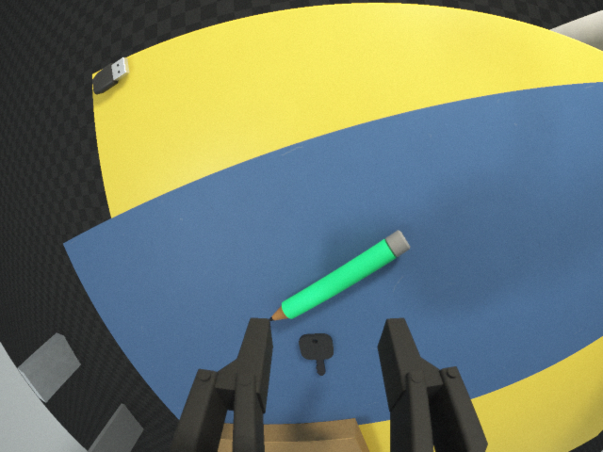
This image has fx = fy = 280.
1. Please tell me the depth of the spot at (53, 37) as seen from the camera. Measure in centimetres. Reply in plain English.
From the viewpoint of this photo, the spot at (53, 37) is 67.5 centimeters away.
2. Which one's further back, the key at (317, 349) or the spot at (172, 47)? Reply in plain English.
As for the key at (317, 349) and the spot at (172, 47), the farther away is the key at (317, 349).
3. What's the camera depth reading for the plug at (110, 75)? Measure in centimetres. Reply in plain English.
Seen from the camera, the plug at (110, 75) lies at a depth of 13.4 centimeters.
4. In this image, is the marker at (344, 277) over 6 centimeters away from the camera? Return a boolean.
True
